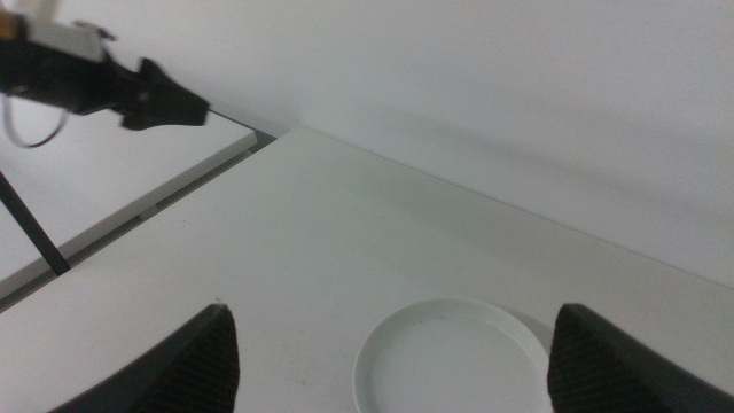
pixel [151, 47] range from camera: 44.2in
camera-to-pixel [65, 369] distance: 22.3in
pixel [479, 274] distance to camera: 24.5in
